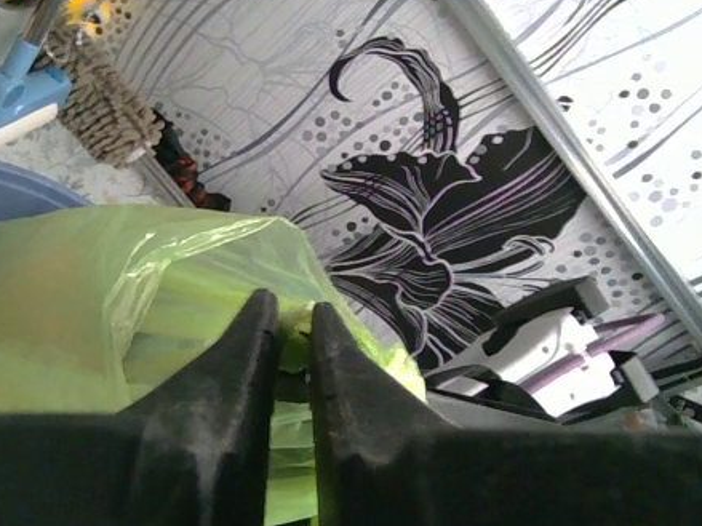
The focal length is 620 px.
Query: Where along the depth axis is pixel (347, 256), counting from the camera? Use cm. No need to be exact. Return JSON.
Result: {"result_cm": 93}
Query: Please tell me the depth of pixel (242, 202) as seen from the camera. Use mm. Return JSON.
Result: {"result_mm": 951}
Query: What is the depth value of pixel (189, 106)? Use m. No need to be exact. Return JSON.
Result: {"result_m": 0.91}
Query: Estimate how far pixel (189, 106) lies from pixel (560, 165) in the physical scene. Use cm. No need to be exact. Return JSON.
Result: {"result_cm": 53}
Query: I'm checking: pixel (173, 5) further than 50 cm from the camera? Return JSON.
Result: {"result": true}
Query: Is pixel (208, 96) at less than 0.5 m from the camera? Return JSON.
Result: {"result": false}
